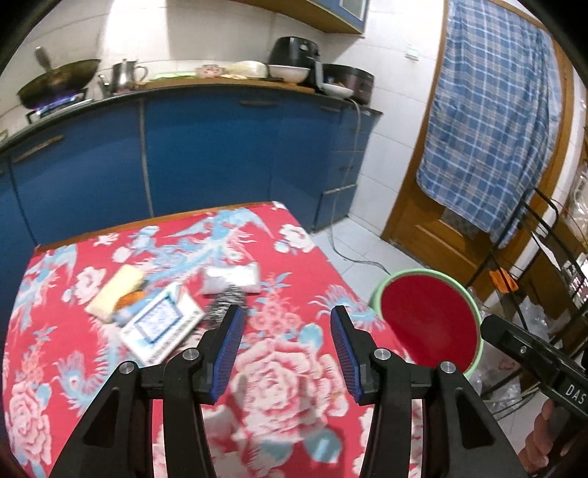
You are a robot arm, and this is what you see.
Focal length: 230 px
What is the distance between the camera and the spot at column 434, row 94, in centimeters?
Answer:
Approximately 79.7 centimeters
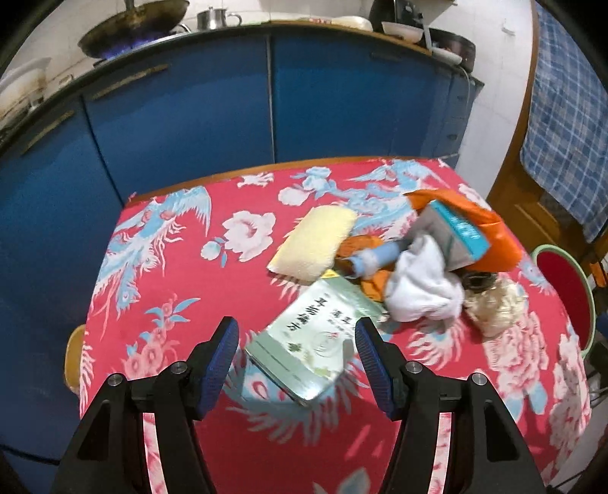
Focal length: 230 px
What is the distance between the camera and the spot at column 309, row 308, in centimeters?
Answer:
Approximately 16.0 centimeters
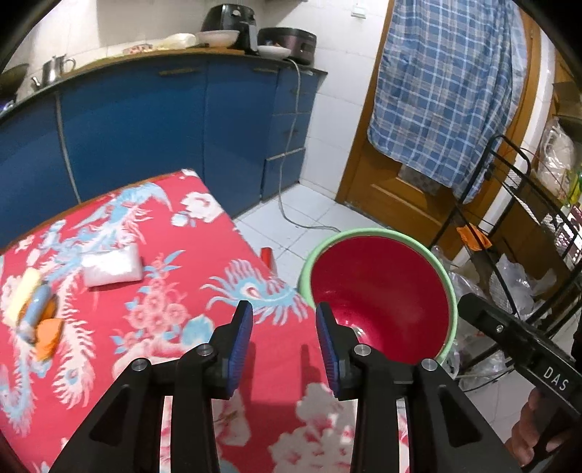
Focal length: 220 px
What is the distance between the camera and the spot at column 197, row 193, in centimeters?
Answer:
Approximately 30.9 centimeters
